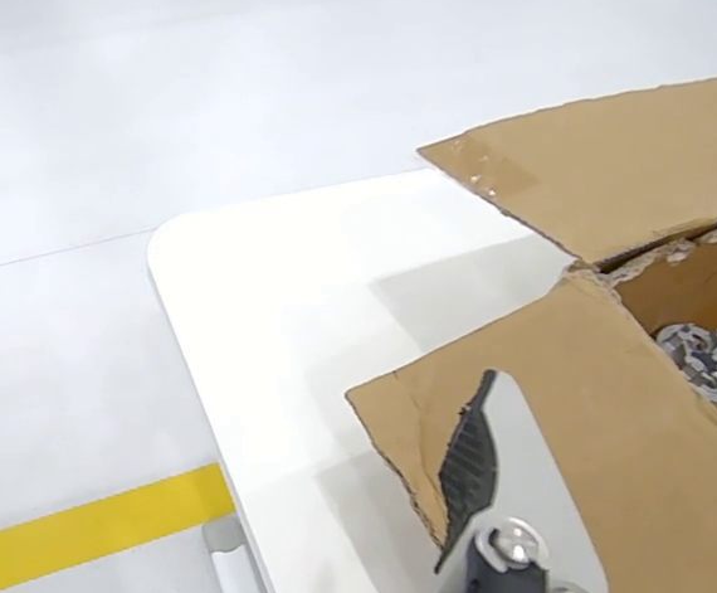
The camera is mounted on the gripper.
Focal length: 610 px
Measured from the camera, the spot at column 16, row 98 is 154 cm away.
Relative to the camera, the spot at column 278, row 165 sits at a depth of 161 cm.
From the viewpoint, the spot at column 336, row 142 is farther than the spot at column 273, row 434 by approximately 134 cm.
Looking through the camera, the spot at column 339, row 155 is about 169 cm away.
